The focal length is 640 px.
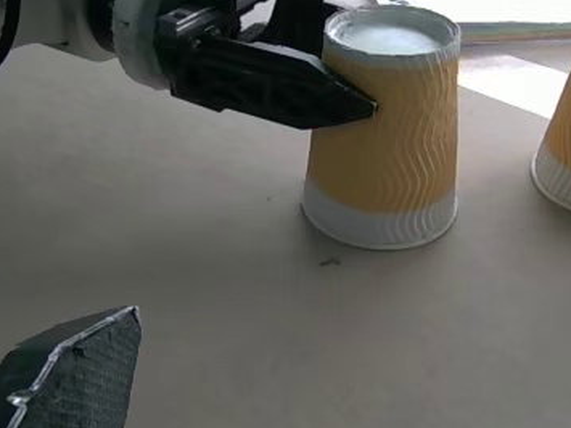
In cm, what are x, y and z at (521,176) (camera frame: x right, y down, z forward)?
(11.8, -1.9, 31.3)

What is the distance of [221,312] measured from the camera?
9.84 inches

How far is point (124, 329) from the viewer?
0.096m

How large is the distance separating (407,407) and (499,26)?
11.54 inches

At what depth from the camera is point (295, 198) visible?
30.6 centimetres

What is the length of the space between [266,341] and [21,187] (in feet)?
0.512

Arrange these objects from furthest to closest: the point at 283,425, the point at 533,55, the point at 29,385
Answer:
the point at 533,55
the point at 283,425
the point at 29,385

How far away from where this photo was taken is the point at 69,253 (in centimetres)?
27.7

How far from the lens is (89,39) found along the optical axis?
0.980 ft

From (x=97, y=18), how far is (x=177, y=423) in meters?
0.181

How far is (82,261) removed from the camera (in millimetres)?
274

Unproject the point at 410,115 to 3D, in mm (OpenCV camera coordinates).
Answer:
(49, -39, 250)

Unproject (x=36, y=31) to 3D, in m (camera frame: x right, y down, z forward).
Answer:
(-0.113, -0.083, 0.297)

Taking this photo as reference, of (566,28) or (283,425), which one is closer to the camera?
(283,425)

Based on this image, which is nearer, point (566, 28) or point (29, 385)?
point (29, 385)

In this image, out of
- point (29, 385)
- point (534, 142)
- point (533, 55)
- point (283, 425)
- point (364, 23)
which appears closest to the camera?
point (29, 385)

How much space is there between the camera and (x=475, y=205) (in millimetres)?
297

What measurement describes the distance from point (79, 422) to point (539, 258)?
0.233 metres

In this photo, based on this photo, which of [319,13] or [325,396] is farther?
[319,13]

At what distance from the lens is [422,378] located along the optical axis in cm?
22.1

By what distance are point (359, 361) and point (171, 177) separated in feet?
0.471

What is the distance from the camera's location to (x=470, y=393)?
0.215 metres

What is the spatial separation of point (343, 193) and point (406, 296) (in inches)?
2.06
